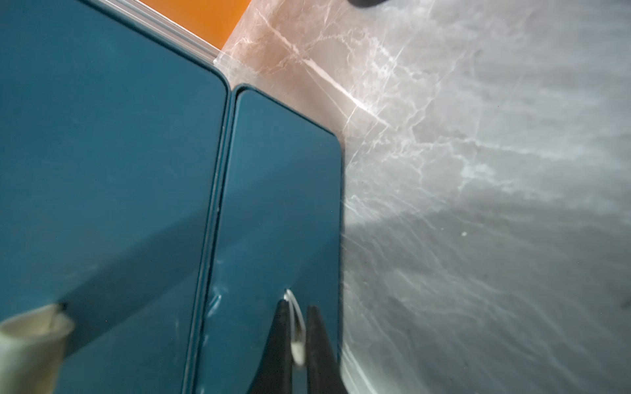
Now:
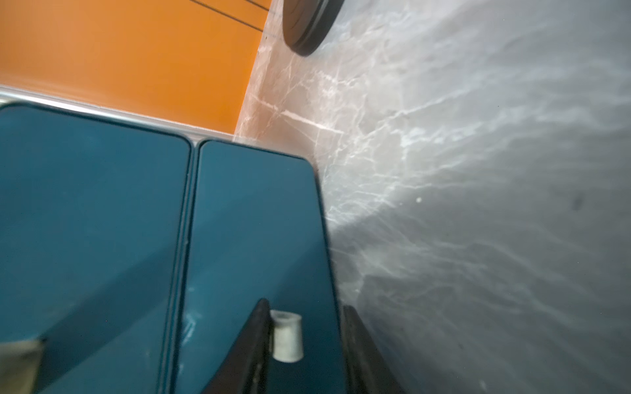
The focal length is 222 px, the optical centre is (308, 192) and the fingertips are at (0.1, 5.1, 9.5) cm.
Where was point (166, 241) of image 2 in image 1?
[198, 206]
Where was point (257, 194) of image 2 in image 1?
[290, 169]
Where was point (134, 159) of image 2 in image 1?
[162, 92]
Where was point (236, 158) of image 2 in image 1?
[272, 118]
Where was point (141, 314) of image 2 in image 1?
[170, 284]
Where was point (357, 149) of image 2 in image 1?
[403, 152]
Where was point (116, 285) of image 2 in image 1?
[143, 250]
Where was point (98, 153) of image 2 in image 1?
[118, 71]
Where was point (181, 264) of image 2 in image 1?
[211, 234]
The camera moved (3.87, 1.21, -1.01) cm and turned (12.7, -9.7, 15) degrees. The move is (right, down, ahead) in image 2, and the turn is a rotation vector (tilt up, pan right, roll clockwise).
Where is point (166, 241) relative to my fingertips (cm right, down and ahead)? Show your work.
Match in image 1: (198, 206)
Lens distortion: small
Without the rotation = (198, 206) rotated by (-12.7, 9.7, -15) degrees = (250, 277)
Parallax in x = 250 - 166 = 84 px
Pixels from centre = 250 - 308 = -58 px
Depth = (focal length · move right - pixels from centre · move ahead) / parallax = (222 · 3.87 - (-58) · (-1.01)) / 84 = (859.14 - 58.58) / 84 = 800.56 / 84 = 9.5 cm
Right of the camera = (x - centre x) · depth / focal length = (166 - 308) · 9.5 / 222 = -6.1 cm
Down from the camera = (y - centre y) · depth / focal length = (241 - 192) · 9.5 / 222 = 2.1 cm
Offset = (right, down, depth) - fingertips = (-6.1, 2.1, 9.5) - (0.1, 5.1, 9.5) = (-6.2, -3.0, 0.0) cm
Would closing now pinch that exact spot? no
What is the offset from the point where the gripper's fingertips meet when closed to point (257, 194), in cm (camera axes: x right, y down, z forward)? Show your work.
Match in image 1: (290, 169)
Lens distortion: small
Without the rotation = (290, 169) rotated by (-12.7, 9.7, -15) degrees = (329, 218)
Parallax in x = 329 - 257 = 72 px
Pixels from centre = 329 - 308 = 21 px
Depth = (focal length · move right - pixels from centre · move ahead) / parallax = (222 · 3.87 - 21 · (-1.01)) / 72 = (859.14 - (-21.21)) / 72 = 880.35 / 72 = 12.2 cm
Right of the camera = (x - centre x) · depth / focal length = (257 - 308) · 12.2 / 222 = -2.8 cm
Down from the camera = (y - centre y) · depth / focal length = (194 - 192) · 12.2 / 222 = 0.1 cm
Offset = (right, down, depth) - fingertips = (-2.8, 0.1, 12.2) - (0.1, 5.1, 9.5) = (-2.9, -5.0, 2.7) cm
Would closing now pinch that exact spot? no
